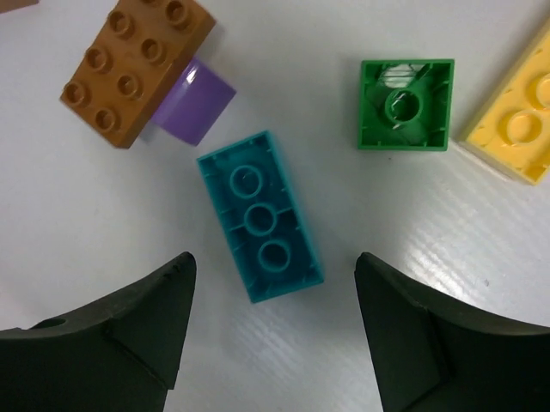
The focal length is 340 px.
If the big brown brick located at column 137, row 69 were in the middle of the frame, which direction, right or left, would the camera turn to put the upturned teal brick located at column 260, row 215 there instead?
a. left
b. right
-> b.
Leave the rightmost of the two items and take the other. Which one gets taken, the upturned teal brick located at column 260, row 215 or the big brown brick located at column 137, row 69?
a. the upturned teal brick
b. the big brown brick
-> b.
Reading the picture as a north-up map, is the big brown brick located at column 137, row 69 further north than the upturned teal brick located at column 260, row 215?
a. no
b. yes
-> b.
